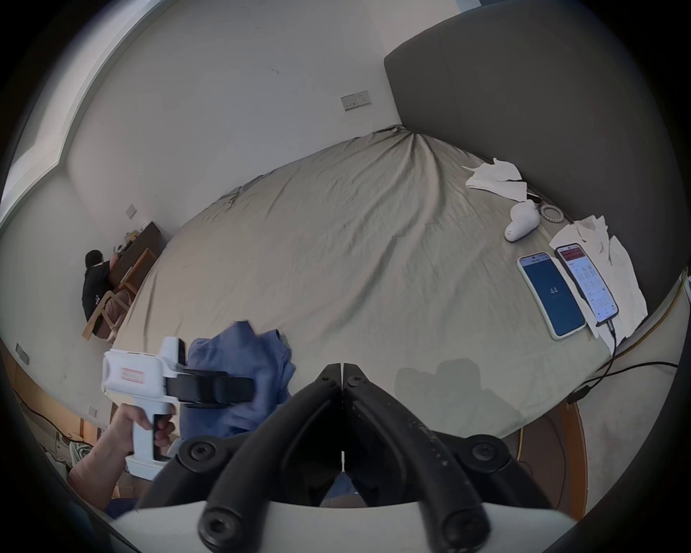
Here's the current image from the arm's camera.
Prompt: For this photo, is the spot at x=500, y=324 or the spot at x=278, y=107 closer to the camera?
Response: The spot at x=500, y=324

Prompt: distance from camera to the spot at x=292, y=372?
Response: 10.9 inches

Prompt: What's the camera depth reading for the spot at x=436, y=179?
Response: 19.3 inches

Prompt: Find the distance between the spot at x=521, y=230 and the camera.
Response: 10.8 inches

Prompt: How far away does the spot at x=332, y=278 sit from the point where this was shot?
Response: 14.9 inches

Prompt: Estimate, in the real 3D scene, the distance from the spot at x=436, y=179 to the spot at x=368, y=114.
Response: 37.9 inches

